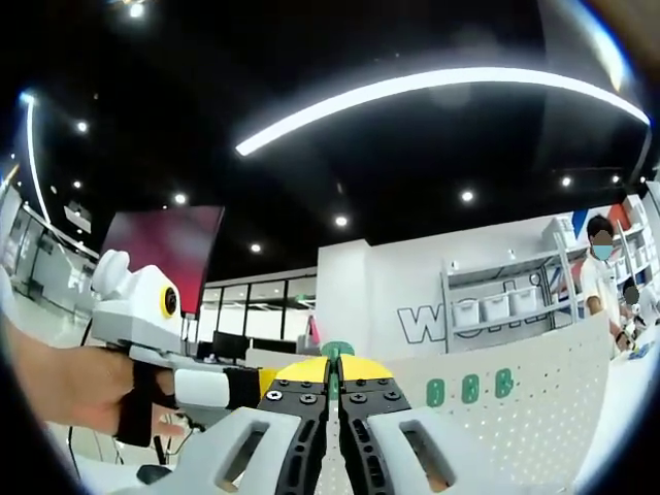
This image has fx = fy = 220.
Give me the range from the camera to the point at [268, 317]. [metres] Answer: 4.066
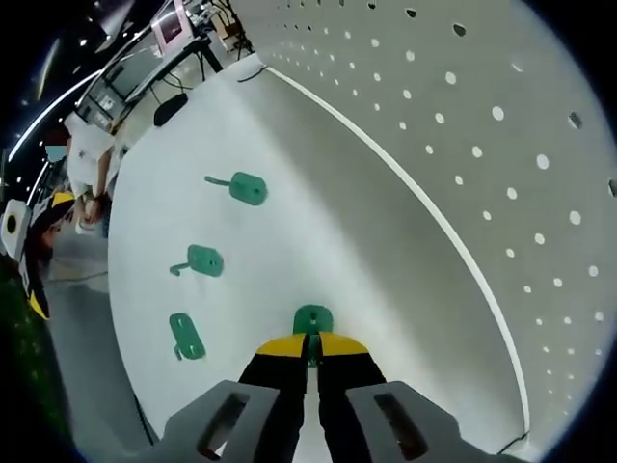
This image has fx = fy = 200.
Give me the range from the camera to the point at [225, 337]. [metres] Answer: 0.143
